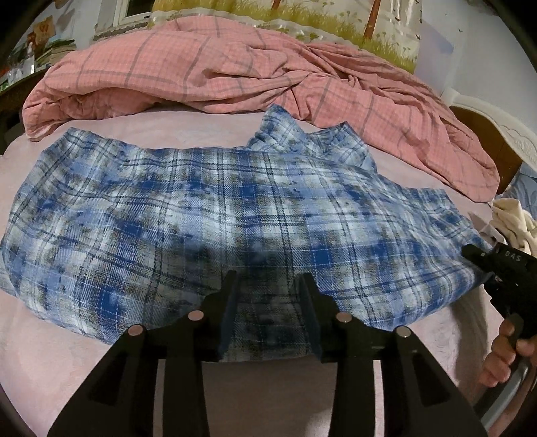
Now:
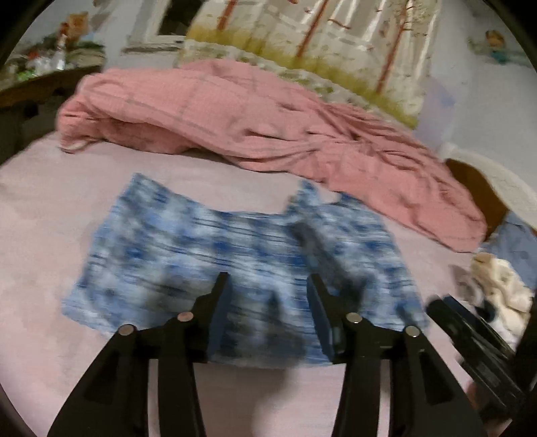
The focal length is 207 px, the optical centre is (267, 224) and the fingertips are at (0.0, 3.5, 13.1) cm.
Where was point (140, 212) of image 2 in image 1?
[63, 163]
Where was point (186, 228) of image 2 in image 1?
[111, 171]
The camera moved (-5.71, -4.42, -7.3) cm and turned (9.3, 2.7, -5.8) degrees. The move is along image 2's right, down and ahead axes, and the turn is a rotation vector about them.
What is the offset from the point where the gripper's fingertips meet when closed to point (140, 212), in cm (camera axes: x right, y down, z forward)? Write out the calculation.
Match in image 1: (63, 163)
Lens distortion: too large to triangulate
Estimated depth ~ 19.3 cm
Right of the camera ~ -13.7 cm
Down from the camera ~ -1.3 cm
Offset = (right, down, depth) - fingertips = (-13.7, -1.3, 19.3) - (0.0, 3.5, 13.1) = (-13.7, -4.8, 6.2) cm
Between the fingers? no
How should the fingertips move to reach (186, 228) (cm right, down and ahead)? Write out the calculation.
Match in image 1: (111, 171)
Lens distortion: too large to triangulate
Estimated depth ~ 22.1 cm
Right of the camera ~ -9.0 cm
Down from the camera ~ 0.5 cm
Offset = (right, down, depth) - fingertips = (-9.0, 0.5, 22.1) - (0.0, 3.5, 13.1) = (-9.0, -3.0, 9.0) cm
Between the fingers? no
